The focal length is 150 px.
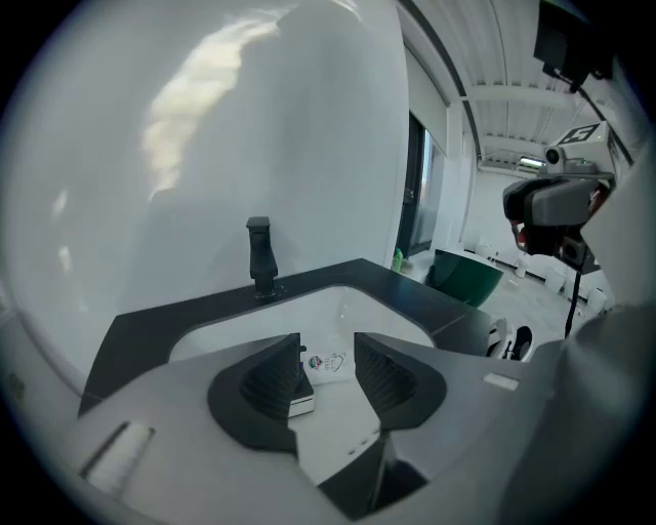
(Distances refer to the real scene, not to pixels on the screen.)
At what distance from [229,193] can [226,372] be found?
0.345 m

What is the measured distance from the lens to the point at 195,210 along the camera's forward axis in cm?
24.7

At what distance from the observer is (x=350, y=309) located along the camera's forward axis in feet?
1.297

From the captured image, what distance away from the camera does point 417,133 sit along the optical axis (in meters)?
1.027

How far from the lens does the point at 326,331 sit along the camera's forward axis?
0.383 meters

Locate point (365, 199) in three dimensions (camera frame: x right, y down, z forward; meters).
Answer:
(0.134, -0.226, 0.537)

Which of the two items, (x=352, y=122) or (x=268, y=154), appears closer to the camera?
(x=268, y=154)

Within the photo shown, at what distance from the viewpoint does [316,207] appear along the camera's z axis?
428 mm

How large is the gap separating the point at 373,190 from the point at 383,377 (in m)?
0.603

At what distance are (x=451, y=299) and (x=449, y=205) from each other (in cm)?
188.8

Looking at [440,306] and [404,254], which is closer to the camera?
[440,306]

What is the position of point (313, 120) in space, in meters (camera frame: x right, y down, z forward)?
(-0.042, -0.376, 0.328)

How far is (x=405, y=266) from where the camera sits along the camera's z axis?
1217 mm

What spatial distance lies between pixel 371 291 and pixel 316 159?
388 mm

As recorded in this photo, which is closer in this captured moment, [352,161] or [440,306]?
[440,306]

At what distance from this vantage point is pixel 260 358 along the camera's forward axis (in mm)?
63

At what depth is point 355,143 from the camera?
0.430 m

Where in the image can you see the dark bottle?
(301, 397)
